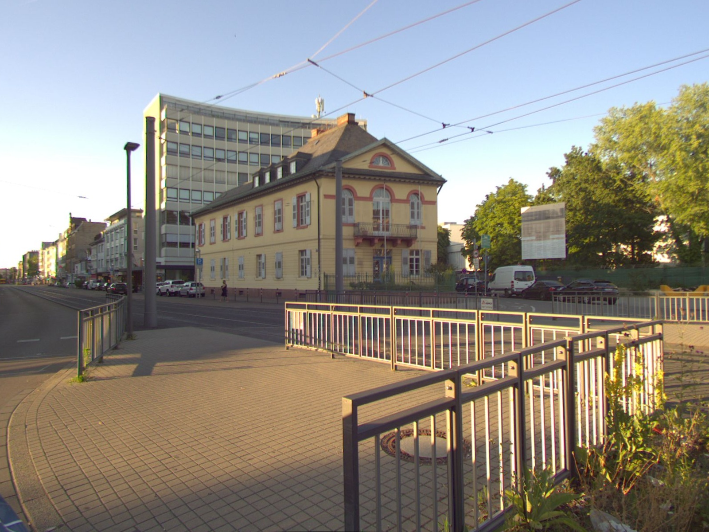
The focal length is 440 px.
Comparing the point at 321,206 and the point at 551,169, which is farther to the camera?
the point at 551,169

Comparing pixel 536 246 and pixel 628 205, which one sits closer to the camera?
pixel 536 246

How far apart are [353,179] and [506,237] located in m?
47.8

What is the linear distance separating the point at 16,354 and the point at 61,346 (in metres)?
1.22

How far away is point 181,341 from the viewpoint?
10237mm

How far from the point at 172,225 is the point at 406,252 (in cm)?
4111

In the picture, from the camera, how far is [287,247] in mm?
34605

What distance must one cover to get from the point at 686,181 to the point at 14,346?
55.3 m

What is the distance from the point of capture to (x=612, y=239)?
5184 centimetres

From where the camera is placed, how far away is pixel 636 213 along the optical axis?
173 ft

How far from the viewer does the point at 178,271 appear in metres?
61.9

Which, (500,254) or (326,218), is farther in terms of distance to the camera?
(500,254)

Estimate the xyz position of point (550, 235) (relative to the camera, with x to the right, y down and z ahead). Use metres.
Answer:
(21.96, -3.31, 51.28)

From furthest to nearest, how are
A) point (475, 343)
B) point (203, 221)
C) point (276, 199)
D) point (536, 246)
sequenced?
point (536, 246)
point (203, 221)
point (276, 199)
point (475, 343)

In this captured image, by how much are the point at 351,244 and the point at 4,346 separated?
2318cm

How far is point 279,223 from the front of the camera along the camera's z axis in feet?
116

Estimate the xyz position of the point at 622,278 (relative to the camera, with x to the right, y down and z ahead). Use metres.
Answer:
(25.83, 1.15, 44.46)

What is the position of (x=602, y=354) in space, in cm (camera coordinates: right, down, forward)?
(452, 157, 838)

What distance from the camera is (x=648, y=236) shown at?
54.4 metres

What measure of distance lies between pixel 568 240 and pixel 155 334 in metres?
54.8

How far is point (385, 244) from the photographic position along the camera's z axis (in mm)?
29442

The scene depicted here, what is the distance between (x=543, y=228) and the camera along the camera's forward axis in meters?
51.9

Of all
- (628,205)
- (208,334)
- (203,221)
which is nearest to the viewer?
(208,334)
